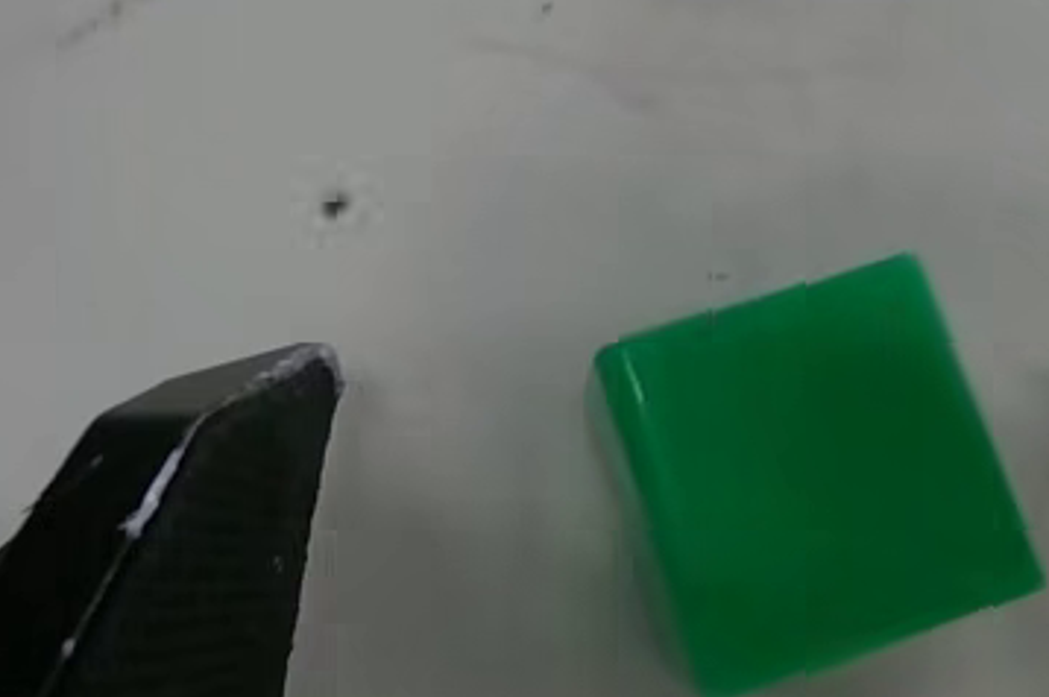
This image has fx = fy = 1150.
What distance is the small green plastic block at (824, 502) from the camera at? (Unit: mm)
90 mm
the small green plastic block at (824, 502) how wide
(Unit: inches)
1.1 in
